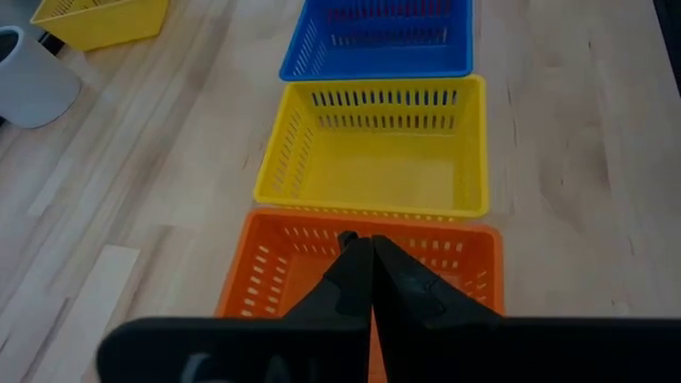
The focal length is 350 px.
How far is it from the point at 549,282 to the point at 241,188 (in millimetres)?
259

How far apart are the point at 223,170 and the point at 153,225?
81 millimetres

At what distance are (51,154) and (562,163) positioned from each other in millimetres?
527

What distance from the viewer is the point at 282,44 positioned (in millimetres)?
416

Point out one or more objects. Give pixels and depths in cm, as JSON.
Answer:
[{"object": "orange basket", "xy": [304, 266], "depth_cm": 26.7}]

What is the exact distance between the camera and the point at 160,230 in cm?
31.3

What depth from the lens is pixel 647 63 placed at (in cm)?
30.7

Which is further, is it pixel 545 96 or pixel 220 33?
pixel 220 33

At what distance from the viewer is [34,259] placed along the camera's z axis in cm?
32.3

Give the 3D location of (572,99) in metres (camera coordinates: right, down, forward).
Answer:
(0.203, -0.085, 0.301)

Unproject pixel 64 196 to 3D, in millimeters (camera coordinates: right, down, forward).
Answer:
(-292, 1, 356)

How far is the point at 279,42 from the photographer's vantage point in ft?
1.38

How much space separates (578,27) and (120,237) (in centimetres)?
49.0

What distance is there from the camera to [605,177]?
0.26 m

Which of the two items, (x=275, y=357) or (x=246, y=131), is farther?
(x=246, y=131)

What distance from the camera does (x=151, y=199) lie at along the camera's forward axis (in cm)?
33.2

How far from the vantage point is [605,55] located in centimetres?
31.9

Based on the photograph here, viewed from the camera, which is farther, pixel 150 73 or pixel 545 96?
pixel 150 73
